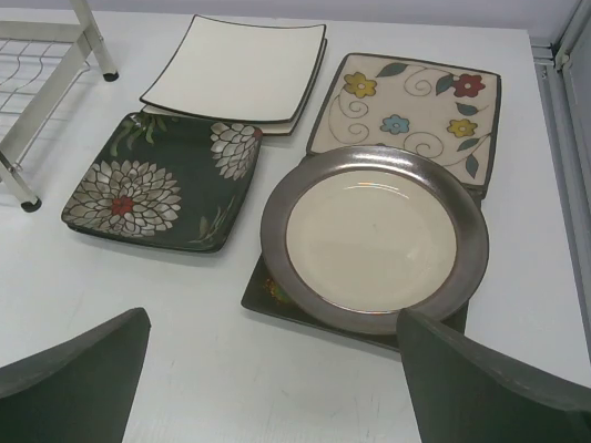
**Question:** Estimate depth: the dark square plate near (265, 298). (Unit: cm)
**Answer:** The dark square plate near (265, 298) sits about 42.6 cm away.

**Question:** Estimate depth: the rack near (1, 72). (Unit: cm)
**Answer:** The rack near (1, 72) sits about 69.9 cm away.

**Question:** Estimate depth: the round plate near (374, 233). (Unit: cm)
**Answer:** The round plate near (374, 233) sits about 45.4 cm away.

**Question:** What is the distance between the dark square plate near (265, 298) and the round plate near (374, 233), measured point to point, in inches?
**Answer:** The distance is about 5.3 in.

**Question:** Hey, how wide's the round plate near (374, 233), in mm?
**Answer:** 220 mm

